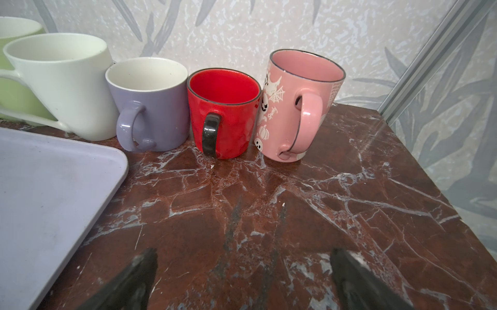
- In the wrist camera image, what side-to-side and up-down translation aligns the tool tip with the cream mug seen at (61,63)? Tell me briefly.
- About 16.4 cm left and 8.7 cm up.
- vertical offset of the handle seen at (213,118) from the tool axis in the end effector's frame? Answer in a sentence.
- I'd say 4.1 cm up.
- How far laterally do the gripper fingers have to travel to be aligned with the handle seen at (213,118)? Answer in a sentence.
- My estimate is 2.6 cm left.
